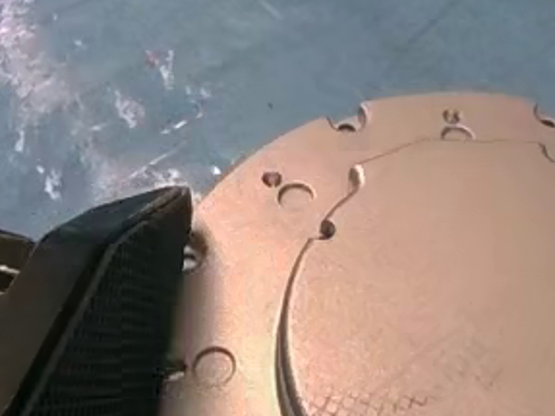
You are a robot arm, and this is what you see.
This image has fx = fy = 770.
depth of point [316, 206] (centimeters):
10.9
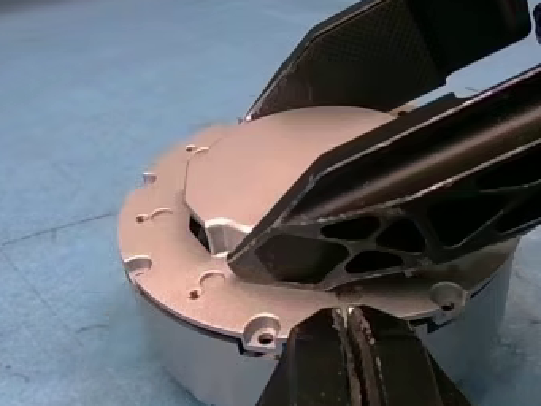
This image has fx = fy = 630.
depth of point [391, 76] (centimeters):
15.6
